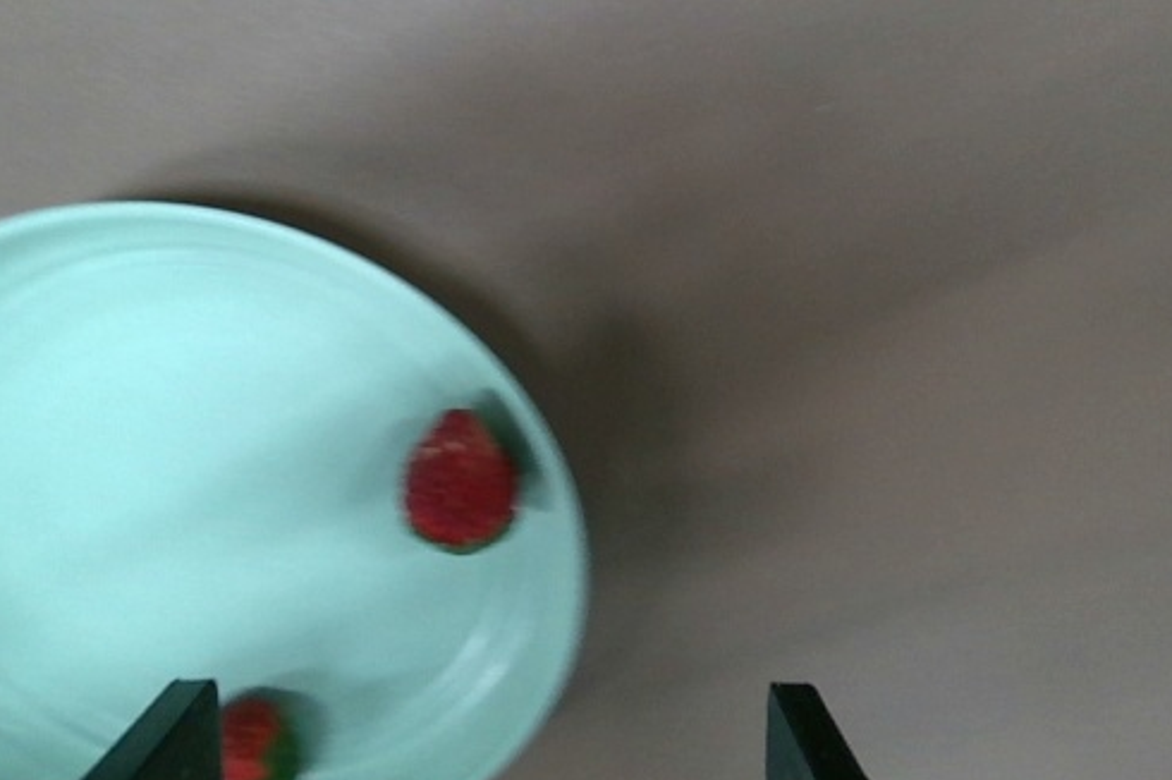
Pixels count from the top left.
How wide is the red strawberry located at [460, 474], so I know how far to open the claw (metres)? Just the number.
0.027
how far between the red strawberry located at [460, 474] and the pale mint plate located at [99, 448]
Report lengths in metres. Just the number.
0.100
